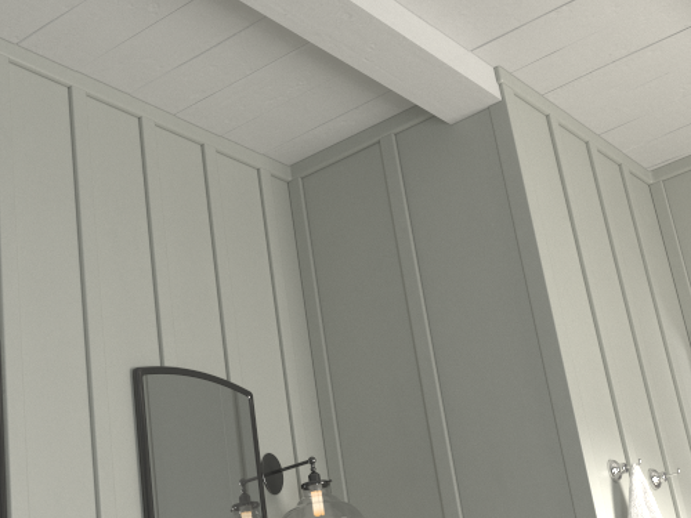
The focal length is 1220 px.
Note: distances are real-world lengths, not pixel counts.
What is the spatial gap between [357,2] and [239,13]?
311mm

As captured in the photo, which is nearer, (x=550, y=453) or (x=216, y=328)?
(x=550, y=453)

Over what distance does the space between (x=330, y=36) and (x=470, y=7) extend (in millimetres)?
391

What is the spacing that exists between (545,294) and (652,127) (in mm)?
996

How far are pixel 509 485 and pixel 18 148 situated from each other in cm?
145

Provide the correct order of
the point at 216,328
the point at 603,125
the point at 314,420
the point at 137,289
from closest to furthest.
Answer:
the point at 137,289 → the point at 216,328 → the point at 314,420 → the point at 603,125

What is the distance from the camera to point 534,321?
123 inches

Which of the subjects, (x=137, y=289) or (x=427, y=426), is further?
(x=427, y=426)

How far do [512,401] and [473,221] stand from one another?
508 millimetres

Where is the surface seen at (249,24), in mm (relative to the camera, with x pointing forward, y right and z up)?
(2993, -234, 575)

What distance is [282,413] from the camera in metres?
3.31

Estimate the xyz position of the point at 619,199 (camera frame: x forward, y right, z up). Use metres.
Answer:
(3.84, 0.86, 0.19)

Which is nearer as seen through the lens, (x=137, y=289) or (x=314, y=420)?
(x=137, y=289)

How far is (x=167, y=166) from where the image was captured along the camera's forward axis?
10.7 ft

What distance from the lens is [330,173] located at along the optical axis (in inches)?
143

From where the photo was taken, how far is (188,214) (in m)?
3.27

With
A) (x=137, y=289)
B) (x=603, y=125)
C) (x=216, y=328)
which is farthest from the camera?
(x=603, y=125)

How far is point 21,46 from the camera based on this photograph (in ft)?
9.65

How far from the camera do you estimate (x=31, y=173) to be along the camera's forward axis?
2.84 m

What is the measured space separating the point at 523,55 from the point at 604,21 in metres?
0.24

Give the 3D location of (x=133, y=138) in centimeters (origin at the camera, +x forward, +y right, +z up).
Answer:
(319, -55, 31)

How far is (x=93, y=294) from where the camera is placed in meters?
2.85

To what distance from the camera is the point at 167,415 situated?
9.56ft
